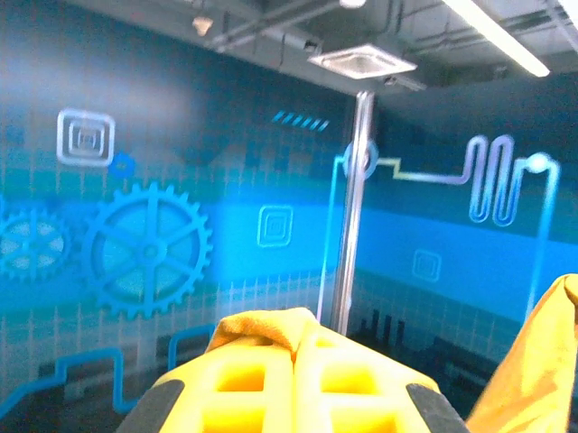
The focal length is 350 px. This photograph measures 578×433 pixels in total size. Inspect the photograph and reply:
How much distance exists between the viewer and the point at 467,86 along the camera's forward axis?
0.831 metres

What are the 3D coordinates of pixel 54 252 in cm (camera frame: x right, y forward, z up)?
(-41.8, 62.0, -6.4)

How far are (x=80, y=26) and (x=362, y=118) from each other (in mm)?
737

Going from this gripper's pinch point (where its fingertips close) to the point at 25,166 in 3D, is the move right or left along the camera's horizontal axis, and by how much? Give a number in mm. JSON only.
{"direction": "left", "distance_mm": 436}

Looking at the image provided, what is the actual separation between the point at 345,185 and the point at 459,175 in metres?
0.338

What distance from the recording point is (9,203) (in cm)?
56.8

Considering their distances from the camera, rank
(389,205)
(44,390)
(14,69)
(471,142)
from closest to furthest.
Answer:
1. (14,69)
2. (44,390)
3. (471,142)
4. (389,205)

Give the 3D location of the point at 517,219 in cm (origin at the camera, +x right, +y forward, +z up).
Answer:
(49.4, 75.2, -0.8)

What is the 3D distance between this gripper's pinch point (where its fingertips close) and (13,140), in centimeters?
66.2

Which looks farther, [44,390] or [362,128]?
[362,128]

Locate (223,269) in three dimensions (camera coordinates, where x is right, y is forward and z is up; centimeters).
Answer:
(-15.9, 85.6, -13.0)

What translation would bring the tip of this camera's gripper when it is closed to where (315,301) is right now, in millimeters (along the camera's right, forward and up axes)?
(81, 989, -230)

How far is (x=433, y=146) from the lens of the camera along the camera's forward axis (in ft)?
2.950

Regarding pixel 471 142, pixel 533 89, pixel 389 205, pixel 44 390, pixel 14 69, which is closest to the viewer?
pixel 14 69

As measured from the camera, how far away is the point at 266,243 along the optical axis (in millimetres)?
928

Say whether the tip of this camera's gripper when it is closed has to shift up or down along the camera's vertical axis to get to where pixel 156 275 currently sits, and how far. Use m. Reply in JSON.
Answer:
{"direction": "down", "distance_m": 0.093}

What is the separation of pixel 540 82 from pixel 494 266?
402 mm

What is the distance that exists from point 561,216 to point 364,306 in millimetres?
569

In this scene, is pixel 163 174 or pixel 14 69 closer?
pixel 14 69

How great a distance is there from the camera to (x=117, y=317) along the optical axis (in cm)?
70.9

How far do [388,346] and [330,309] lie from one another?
20.9 centimetres

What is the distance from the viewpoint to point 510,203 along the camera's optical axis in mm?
762

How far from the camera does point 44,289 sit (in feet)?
2.032

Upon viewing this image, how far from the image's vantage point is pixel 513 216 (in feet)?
2.486

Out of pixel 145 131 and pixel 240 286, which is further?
pixel 240 286

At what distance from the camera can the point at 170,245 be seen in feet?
2.489

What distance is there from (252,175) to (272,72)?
0.254 metres
